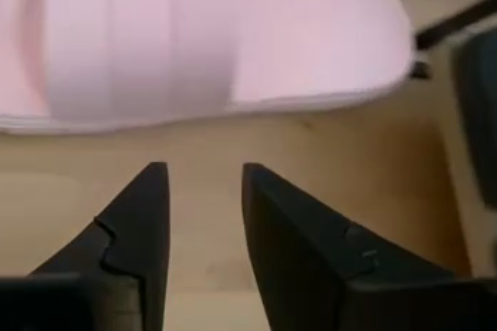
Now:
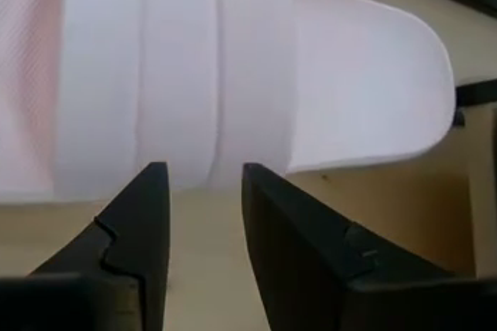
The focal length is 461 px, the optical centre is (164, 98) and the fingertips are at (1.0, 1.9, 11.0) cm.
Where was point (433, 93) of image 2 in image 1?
[387, 38]
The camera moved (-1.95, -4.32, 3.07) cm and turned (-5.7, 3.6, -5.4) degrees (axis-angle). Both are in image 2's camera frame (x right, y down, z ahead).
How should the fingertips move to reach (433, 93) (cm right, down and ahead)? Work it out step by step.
In image 1: (387, 38)
Lens distortion: small
Corrected for the turn = (387, 38) rotated by (5.7, -3.6, 5.4) degrees = (362, 13)
Parallax in y = 13 - 93 = -80 px
Pixels from centre = 13 - 98 = -85 px
Depth = (focal length · move down - pixels from centre · move ahead) / parallax = (461 · (-4.32) - (-85) · 3.07) / (-80) = (-1991.52 - (-260.95)) / (-80) = -1730.57 / (-80) = 21.6 cm
Right of the camera = (x - centre x) · depth / focal length = (433 - 164) · 21.6 / 461 = 12.6 cm
Down from the camera = (y - centre y) · depth / focal length = (93 - 98) · 21.6 / 461 = -0.2 cm
Offset = (right, down, depth) - fingertips = (12.6, -0.2, 21.6) - (1.0, 1.9, 11.0) = (11.6, -2.1, 10.6) cm
Is that point where the fingertips would close? no
